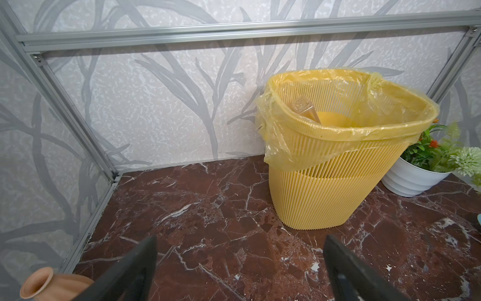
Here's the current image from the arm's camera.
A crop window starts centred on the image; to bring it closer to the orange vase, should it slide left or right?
left

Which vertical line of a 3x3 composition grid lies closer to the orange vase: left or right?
left

